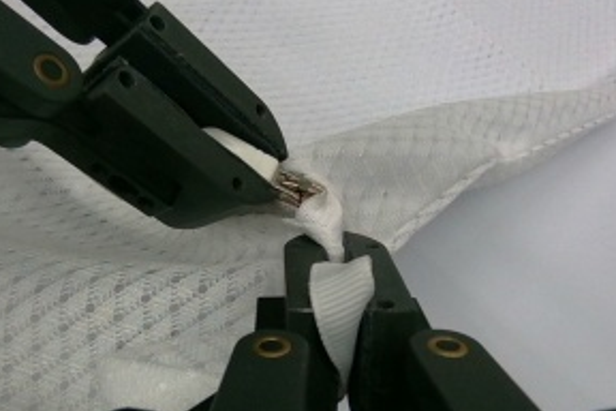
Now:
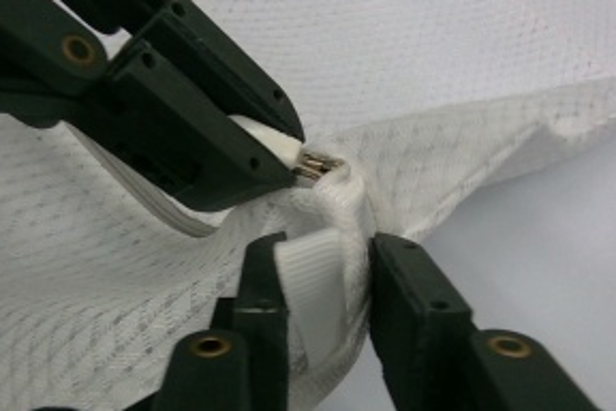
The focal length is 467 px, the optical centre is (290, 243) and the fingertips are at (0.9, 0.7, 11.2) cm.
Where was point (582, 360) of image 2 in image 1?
[546, 360]
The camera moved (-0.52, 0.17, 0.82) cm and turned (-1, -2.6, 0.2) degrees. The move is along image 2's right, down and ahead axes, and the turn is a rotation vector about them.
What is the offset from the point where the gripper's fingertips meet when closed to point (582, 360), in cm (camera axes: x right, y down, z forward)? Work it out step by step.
Match in image 1: (546, 360)
Lens distortion: small
Without the rotation = (546, 360) rotated by (1, 2.6, -0.2) degrees = (574, 353)
Parallax in x = 574 - 582 = -8 px, too small to triangulate
Depth by eye ~ 17.3 cm
Right of the camera ~ 11.0 cm
Down from the camera ~ 4.4 cm
From the fingertips = (right, down, depth) - fingertips = (11.0, 4.4, 17.3) - (0.9, 0.7, 11.2) = (10.1, 3.7, 6.1) cm
Is that point where the fingertips would close? no
